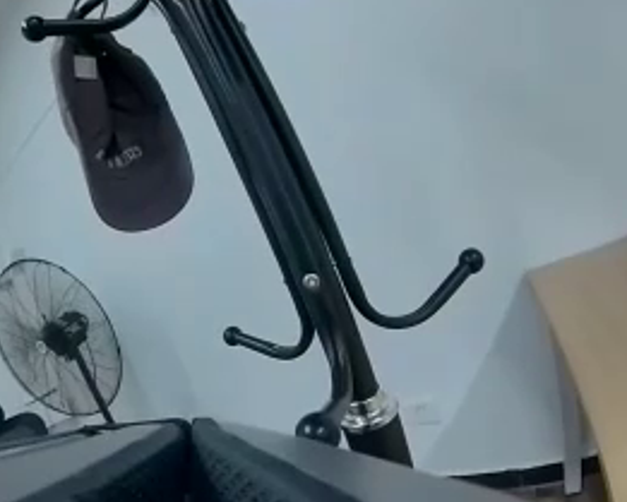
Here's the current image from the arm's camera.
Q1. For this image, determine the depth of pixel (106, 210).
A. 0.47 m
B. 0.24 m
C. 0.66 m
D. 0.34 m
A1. D.

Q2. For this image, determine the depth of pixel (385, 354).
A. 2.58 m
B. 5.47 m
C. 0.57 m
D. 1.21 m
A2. D.

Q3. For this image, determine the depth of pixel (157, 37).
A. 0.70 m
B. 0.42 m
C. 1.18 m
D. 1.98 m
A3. C.

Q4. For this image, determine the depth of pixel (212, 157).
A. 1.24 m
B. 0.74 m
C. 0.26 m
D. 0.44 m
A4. A.

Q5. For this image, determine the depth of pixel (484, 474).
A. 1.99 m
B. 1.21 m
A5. B.

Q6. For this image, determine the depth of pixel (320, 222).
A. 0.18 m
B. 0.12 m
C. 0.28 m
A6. C.

